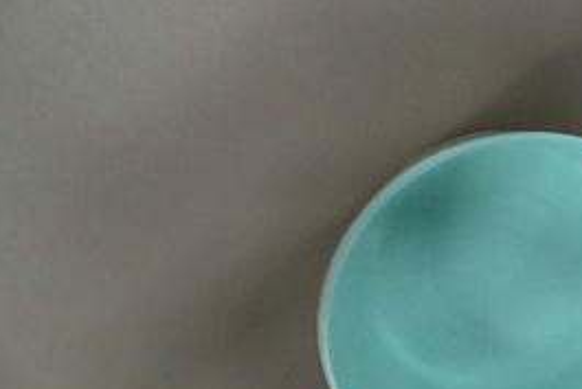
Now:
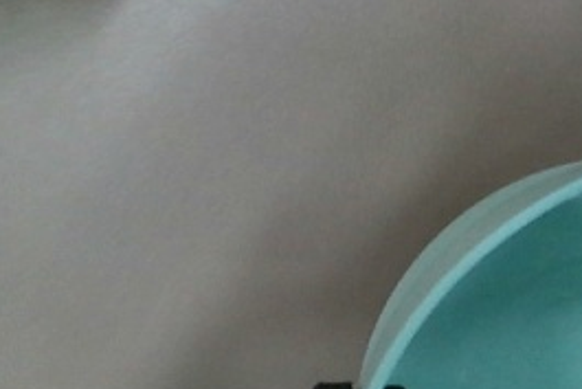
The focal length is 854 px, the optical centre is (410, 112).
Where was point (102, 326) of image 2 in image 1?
[101, 153]
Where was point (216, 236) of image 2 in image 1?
[205, 102]
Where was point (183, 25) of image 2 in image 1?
out of view
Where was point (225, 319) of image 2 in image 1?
[198, 169]
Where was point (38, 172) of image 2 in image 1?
[78, 21]
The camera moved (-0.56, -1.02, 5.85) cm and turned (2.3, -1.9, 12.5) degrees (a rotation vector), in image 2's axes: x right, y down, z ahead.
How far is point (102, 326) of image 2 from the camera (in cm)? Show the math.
In image 1: (101, 153)
Lens distortion: small
Corrected for the turn = (101, 153) rotated by (-2.3, 1.9, -12.5) degrees = (151, 249)
Shift in y = 249 − 326 = -77 px
Pixels from centre = 249 − 112 = 137 px
Depth = (focal length × move down − pixels from centre × move ahead) / shift = (854 × (-1.02) − 137 × 5.85) / (-77) = (-871.08 − 801.45) / (-77) = -1672.53 / (-77) = 21.7 cm
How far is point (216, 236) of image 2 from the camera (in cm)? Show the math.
In image 1: (205, 102)
Lens distortion: small
Corrected for the turn = (205, 102) rotated by (-2.3, 1.9, -12.5) degrees = (241, 177)
Shift in y = 177 − 236 = -59 px
Pixels from centre = 177 − 112 = 65 px
Depth = (focal length × move down − pixels from centre × move ahead) / shift = (854 × (-1.02) − 65 × 5.85) / (-59) = (-871.08 − 380.25) / (-59) = -1251.33 / (-59) = 21.2 cm
